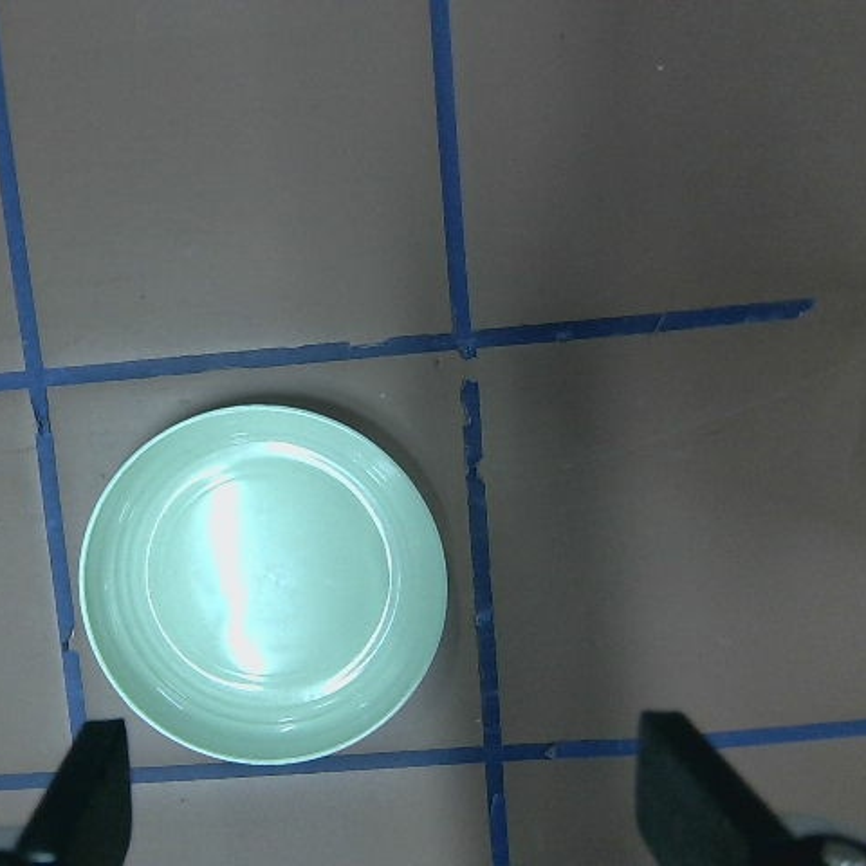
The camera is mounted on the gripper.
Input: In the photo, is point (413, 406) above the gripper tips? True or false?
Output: True.
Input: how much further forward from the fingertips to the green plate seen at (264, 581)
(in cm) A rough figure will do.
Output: About 32cm.
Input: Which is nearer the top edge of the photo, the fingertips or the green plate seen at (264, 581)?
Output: The green plate seen at (264, 581).
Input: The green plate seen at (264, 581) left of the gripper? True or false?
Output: True.
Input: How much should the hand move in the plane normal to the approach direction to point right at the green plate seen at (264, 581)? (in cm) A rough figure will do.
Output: 4cm to the left / 6cm down.
